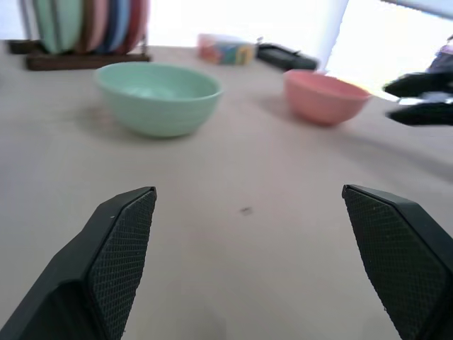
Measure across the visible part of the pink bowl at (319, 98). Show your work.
Physical span ≈ 11.0 cm
Edge pixels: (285, 89), (359, 110)
Span in the image = √((359 - 285)² + (110 - 89)²) = 77 px
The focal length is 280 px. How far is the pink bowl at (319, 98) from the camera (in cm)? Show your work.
Depth = focal length · physical span / span in the image = 280 · 11.0 / 77 = 40.0 cm
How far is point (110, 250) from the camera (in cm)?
6.6
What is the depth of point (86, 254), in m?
0.061
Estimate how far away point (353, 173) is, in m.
0.318
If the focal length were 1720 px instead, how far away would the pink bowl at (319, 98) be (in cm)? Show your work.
Depth = focal length · physical span / span in the image = 1720 · 11.0 / 77 = 245.7 cm
